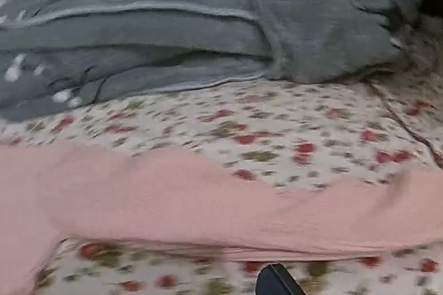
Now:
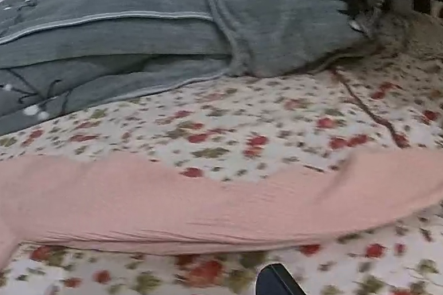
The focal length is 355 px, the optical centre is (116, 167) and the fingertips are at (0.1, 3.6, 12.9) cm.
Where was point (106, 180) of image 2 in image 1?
[152, 176]
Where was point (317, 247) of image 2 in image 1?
[377, 260]
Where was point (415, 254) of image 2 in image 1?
out of view
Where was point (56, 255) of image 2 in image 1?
[109, 254]
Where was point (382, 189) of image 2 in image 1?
[429, 206]
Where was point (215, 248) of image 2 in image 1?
[278, 256]
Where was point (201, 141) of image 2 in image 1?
[248, 143]
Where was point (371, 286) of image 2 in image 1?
out of view
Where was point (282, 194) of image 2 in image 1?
[338, 204]
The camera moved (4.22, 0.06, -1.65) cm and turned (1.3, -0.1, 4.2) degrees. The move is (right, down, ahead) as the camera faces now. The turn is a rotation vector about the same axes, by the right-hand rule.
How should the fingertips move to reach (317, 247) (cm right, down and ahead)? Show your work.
Match in image 1: (377, 260)
Lens distortion: too large to triangulate
Depth by eye ≈ 17.8 cm
Right of the camera ≈ 11.7 cm
Down from the camera ≈ 4.6 cm
From the fingertips = (right, down, depth) - fingertips = (11.7, 4.6, 17.8) - (0.1, 3.6, 12.9) = (11.6, 1.0, 4.9) cm
Between the fingers? no
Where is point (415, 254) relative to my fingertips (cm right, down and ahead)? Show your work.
Match in image 1: out of view, so can't triangulate
Depth by eye ≈ 13.9 cm
Right of the camera ≈ 16.5 cm
Down from the camera ≈ 4.8 cm
From the fingertips = (right, down, depth) - fingertips = (16.5, 4.8, 13.9) - (0.1, 3.6, 12.9) = (16.4, 1.2, 1.0) cm
Between the fingers? no
